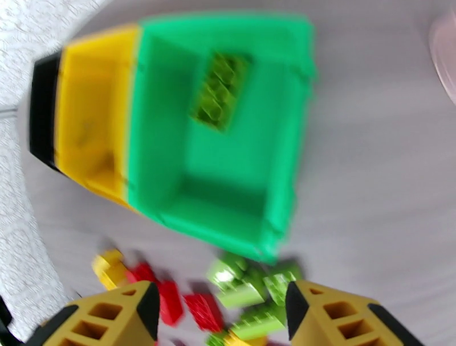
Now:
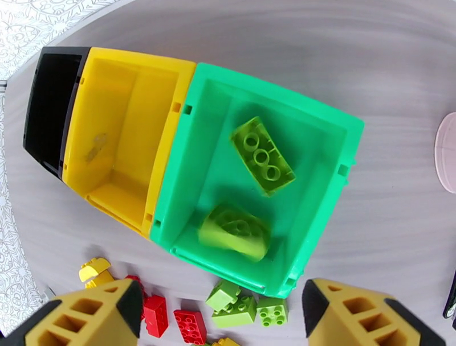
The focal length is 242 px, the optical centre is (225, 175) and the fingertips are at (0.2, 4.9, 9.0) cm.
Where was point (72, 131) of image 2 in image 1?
[58, 120]
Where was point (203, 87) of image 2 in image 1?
[150, 44]
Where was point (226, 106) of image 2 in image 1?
[191, 62]
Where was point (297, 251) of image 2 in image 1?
[274, 194]
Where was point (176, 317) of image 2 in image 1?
[187, 302]
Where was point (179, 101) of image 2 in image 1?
[133, 63]
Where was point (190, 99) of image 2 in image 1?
[141, 59]
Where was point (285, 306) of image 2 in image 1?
[297, 272]
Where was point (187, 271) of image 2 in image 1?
[190, 248]
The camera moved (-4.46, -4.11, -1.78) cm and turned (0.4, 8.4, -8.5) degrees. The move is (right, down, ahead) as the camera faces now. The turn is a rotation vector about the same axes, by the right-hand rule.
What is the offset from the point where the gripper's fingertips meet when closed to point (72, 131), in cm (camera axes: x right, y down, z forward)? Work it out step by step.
Match in image 1: (58, 120)
Lens distortion: too large to triangulate
Depth: about 20.0 cm
Right of the camera: about -15.4 cm
Down from the camera: about -4.5 cm
From the fingertips = (right, down, depth) - fingertips = (-15.4, -4.5, 20.0) - (0.2, 4.9, 9.0) = (-15.6, -9.4, 11.0) cm
Between the fingers? no
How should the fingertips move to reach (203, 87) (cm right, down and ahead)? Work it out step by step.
Match in image 1: (150, 44)
Lens distortion: too large to triangulate
Depth: about 15.4 cm
Right of the camera: about -1.5 cm
Down from the camera: about -5.9 cm
From the fingertips = (right, down, depth) - fingertips = (-1.5, -5.9, 15.4) - (0.2, 4.9, 9.0) = (-1.7, -10.8, 6.4) cm
Between the fingers? no
